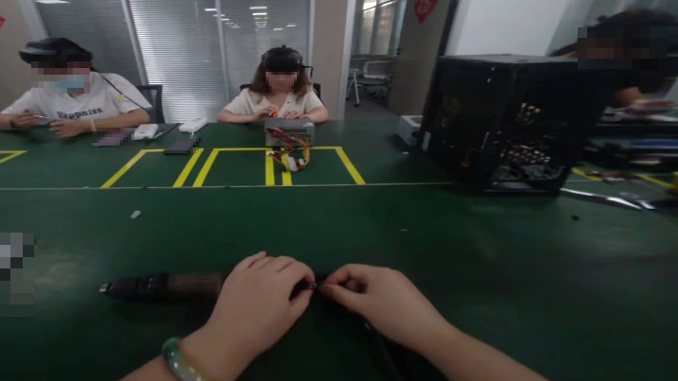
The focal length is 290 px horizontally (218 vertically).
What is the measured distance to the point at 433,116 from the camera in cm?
83.7

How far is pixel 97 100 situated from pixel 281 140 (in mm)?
883

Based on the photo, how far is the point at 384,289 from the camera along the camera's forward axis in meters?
0.386

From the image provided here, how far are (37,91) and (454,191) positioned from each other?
154.6 centimetres

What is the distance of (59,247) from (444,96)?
0.912 metres

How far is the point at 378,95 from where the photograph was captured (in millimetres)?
4822

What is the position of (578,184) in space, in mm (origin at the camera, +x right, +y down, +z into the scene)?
(533, -38, 851)

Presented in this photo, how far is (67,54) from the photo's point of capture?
2.445 feet

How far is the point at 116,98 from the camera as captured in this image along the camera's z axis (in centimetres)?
93.4

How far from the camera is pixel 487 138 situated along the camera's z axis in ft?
2.191

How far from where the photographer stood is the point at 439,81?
779 millimetres

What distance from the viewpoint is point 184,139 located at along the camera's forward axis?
929 millimetres

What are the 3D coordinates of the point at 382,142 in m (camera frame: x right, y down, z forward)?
(0.151, -0.232, 1.099)

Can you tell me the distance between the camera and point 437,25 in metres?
2.804

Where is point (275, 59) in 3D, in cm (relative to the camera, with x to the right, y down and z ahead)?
(-24.3, -70.6, 106.2)
